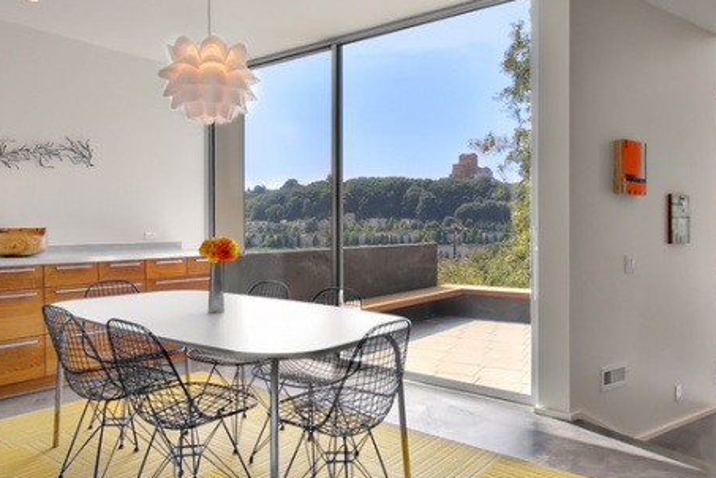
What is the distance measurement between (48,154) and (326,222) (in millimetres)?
2379

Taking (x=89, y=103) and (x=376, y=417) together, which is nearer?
(x=376, y=417)

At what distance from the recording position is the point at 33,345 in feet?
13.8

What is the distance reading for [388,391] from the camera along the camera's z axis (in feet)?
7.72

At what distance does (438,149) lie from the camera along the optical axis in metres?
4.46

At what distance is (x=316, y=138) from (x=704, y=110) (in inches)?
127

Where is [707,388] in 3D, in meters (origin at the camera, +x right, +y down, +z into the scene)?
(2.93, 1.26, 4.95)

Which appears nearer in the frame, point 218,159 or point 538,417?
point 538,417

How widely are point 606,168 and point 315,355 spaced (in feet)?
8.74

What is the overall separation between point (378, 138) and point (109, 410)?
2.82 m

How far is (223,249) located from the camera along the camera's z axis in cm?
300

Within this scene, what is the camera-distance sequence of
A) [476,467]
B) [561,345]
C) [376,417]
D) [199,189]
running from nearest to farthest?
[376,417]
[476,467]
[561,345]
[199,189]

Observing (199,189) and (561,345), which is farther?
(199,189)

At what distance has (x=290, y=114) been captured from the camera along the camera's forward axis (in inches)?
216

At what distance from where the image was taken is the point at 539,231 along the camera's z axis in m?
3.79

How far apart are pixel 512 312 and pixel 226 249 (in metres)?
2.12

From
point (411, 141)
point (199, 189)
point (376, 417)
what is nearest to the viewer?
point (376, 417)

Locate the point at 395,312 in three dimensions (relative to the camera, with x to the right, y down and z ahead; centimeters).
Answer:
(31, 59, 474)

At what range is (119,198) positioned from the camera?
539cm

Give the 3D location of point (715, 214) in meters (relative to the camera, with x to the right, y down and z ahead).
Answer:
(3.03, -0.21, 5.04)

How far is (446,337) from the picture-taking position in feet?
14.7

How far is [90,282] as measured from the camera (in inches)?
179

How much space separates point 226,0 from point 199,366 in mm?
3030
